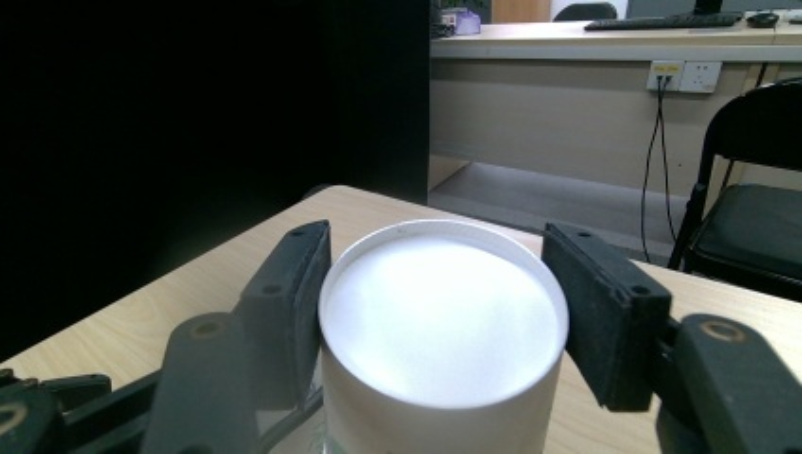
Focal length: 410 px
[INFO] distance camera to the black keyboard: 123.7 centimeters.
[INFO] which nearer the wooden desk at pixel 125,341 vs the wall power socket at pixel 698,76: The wooden desk.
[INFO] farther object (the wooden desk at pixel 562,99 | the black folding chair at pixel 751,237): The wooden desk.
